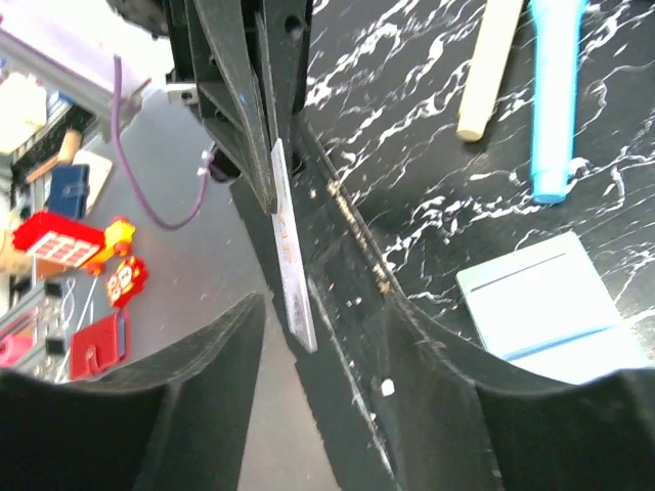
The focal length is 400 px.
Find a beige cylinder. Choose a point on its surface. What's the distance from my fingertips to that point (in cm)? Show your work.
Where the fingertips would meet: pixel (324, 303), depth ≈ 14.9 cm
Beige cylinder: pixel (501, 15), depth ≈ 39.8 cm
Ahead = object depth - fingertip depth = 39.8 - 14.9 = 24.9 cm
Right of the fingertips ≈ 17.6 cm
Down from the fingertips ≈ -25.4 cm
Distance = sqrt(ahead^2 + right^2 + down^2) = sqrt(24.9^2 + 17.6^2 + (-25.4)^2) = 39.7 cm
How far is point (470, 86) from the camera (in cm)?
39.7
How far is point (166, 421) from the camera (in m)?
0.062
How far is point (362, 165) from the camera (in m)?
0.465
